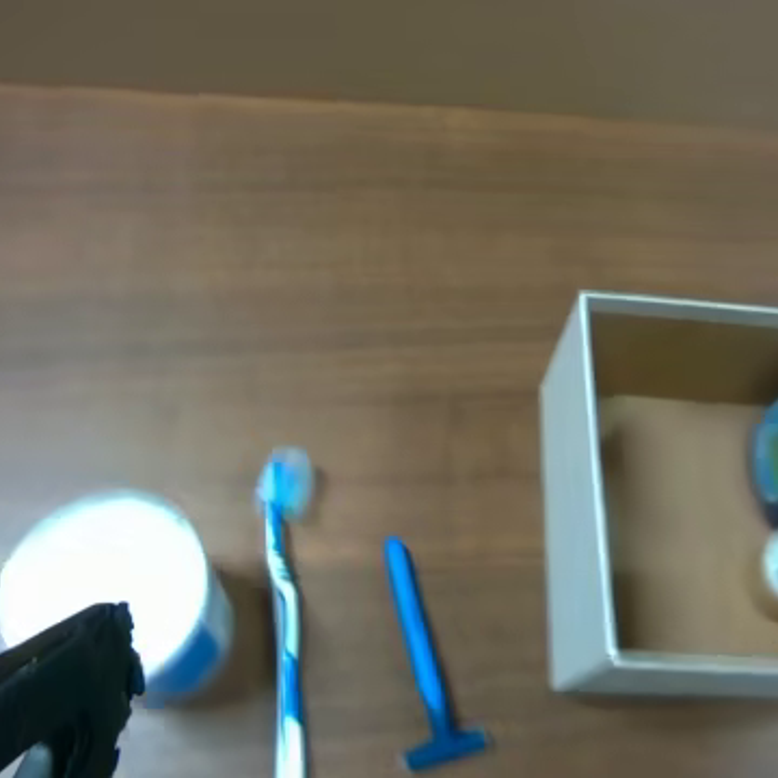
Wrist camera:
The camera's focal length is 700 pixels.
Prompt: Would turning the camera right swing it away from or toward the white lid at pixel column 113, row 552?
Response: Away from

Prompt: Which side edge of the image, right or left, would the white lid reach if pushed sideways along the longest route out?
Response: Right

